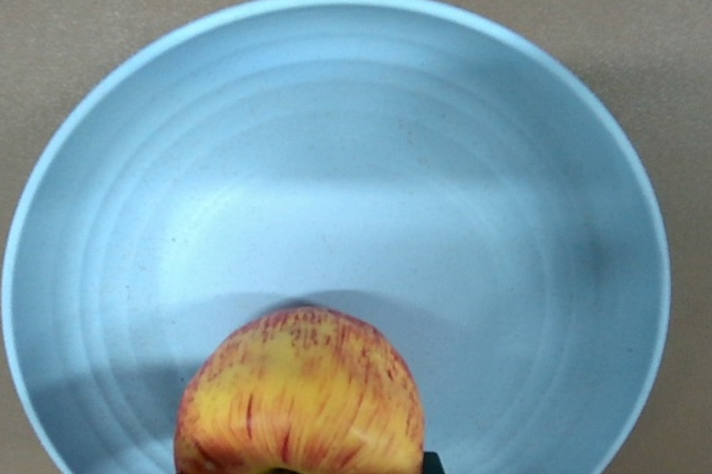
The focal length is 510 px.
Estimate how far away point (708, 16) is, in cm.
14.7
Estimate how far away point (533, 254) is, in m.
0.163
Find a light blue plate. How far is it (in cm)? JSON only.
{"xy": [332, 174], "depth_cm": 15.5}
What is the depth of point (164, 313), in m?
0.170
